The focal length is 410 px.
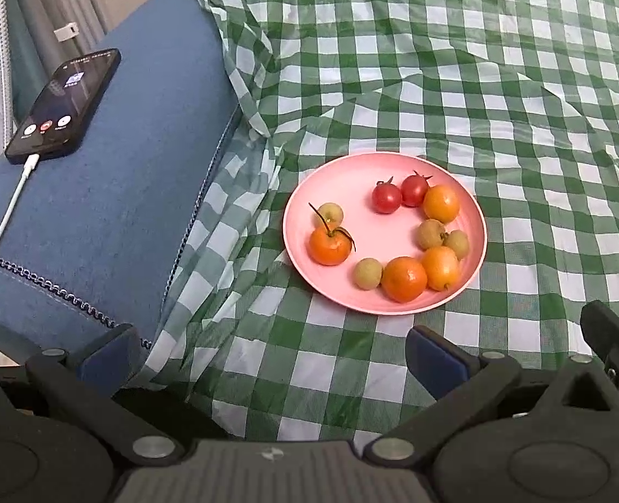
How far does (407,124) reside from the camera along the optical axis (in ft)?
1.634

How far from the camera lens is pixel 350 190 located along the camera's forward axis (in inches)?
16.90

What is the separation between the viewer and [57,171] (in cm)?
26.8

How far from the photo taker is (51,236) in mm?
242

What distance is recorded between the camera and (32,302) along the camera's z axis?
0.709ft

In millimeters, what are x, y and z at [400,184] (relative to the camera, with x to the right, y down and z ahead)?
(99, -72, 428)

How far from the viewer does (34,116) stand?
293 millimetres

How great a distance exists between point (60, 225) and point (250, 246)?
185 mm

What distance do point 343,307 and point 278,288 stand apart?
0.203 ft

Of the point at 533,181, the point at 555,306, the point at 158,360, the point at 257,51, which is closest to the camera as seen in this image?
the point at 158,360

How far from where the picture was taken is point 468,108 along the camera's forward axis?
50.5cm

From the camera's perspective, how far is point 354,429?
0.983ft

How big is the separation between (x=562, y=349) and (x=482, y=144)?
0.273 metres

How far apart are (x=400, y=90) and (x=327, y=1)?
0.198m

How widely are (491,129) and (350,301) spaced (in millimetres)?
313

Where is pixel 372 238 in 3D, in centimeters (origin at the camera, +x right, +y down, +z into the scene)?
(6.2, -1.3, 39.7)

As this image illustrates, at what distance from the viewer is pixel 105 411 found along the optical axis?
0.067m

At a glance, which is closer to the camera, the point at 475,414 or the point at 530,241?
the point at 475,414

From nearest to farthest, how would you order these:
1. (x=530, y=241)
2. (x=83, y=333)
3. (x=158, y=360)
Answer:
(x=83, y=333)
(x=158, y=360)
(x=530, y=241)

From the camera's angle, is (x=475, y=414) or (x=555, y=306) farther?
(x=555, y=306)

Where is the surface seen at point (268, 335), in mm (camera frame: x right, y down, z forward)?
(-34, 72, 341)

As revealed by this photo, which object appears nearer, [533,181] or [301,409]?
[301,409]

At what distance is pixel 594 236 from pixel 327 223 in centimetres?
30.4
